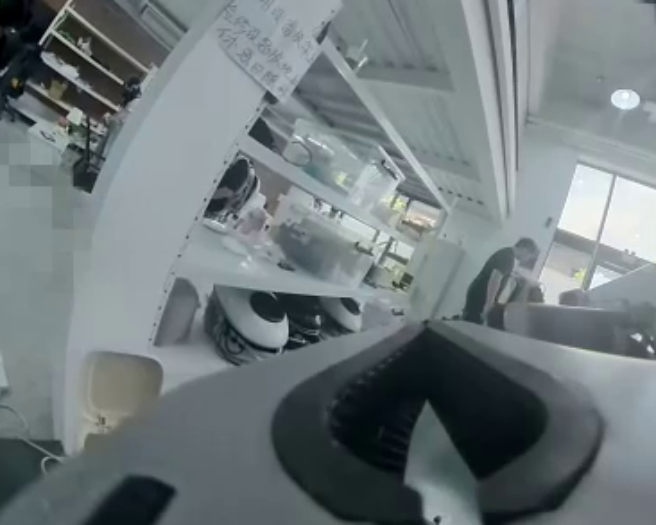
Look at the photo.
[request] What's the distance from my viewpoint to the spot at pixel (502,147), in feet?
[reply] 8.6 ft
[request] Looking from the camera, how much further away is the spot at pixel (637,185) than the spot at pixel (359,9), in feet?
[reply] 4.4 ft
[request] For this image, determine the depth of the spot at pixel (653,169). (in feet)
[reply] 8.5 ft
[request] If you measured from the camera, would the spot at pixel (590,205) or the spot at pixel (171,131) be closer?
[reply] The spot at pixel (171,131)
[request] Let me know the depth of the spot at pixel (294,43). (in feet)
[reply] 2.0 ft
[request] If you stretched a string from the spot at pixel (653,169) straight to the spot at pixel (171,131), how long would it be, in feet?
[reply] 23.0 ft
